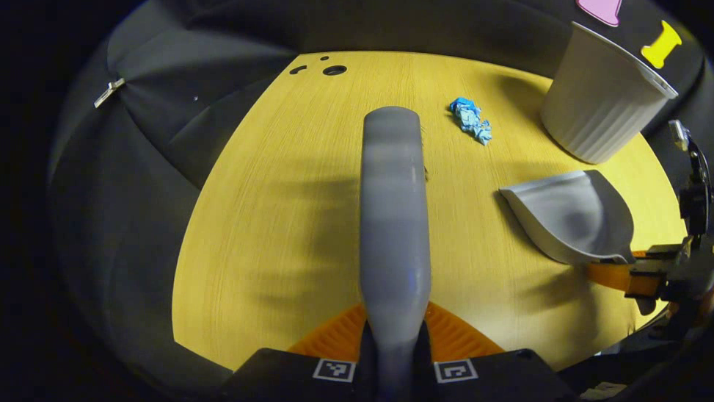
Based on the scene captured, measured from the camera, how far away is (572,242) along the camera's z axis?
0.643 ft

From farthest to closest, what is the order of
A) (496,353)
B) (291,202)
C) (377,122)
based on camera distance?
(291,202) → (377,122) → (496,353)

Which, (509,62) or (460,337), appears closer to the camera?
(460,337)

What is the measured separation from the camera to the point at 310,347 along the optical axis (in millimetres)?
89

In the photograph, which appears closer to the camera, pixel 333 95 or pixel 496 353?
pixel 496 353

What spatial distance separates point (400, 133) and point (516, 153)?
10.90 inches

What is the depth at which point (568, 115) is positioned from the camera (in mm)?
236

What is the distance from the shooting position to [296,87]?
1.408 ft

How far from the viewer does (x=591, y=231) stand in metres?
0.19

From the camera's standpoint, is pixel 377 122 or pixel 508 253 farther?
pixel 508 253

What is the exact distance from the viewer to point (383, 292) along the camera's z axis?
0.10m

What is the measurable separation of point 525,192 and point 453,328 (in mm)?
237

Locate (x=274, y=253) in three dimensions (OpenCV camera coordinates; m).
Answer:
(-0.096, 0.067, 0.250)

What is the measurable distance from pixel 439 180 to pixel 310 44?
1.700 feet

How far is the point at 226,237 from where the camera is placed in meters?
0.27

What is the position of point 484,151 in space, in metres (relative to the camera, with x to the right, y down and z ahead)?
(0.185, -0.084, 0.300)

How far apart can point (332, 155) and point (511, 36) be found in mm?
549

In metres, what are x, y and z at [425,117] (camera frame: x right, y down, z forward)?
(0.106, -0.154, 0.345)

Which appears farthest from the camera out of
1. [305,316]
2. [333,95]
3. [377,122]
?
[333,95]

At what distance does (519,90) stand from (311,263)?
572 mm

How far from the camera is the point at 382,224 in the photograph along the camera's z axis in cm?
11.0

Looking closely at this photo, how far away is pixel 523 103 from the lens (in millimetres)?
358

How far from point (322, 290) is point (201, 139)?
1.761ft
